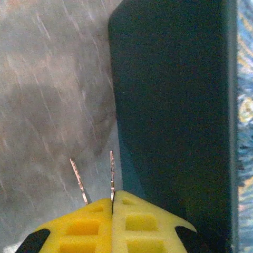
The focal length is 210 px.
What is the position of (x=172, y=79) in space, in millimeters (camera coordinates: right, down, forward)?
(15, -15, 68)

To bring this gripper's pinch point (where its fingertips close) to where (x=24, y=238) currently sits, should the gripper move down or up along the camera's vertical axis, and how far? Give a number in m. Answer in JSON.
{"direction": "down", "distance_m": 0.023}

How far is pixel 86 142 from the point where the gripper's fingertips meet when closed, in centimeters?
3.6

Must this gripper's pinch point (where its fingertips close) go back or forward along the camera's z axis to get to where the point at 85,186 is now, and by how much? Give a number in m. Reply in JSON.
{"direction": "forward", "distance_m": 0.021}

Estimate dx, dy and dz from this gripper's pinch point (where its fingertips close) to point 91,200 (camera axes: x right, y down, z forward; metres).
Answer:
(-0.013, 0.007, 0.023)

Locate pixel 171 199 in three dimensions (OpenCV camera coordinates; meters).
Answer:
(0.017, 0.027, 0.079)

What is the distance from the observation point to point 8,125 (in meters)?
0.09

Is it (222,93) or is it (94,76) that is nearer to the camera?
(222,93)

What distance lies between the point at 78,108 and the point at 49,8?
5.0cm

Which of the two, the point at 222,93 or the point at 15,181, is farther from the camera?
the point at 15,181

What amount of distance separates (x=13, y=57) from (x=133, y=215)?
0.09m

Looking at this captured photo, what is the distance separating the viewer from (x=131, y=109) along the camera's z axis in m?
0.10

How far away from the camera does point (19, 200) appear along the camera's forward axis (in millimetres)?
99

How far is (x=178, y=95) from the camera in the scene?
0.07 m

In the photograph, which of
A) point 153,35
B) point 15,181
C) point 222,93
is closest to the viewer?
point 222,93

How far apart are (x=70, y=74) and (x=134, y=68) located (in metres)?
0.04

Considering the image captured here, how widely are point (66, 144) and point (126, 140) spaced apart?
3.2 cm

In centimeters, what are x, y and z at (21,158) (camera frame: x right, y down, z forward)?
(-5.2, 1.6, 9.8)

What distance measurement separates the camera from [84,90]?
10.9cm

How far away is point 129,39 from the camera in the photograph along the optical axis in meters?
0.09

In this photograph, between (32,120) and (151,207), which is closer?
(151,207)

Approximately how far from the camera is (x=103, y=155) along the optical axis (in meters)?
0.12

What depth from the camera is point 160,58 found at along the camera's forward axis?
7.2cm

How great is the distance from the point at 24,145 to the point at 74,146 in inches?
0.99

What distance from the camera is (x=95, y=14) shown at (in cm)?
10.7

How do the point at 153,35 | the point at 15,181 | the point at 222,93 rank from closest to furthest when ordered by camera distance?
the point at 222,93 < the point at 153,35 < the point at 15,181
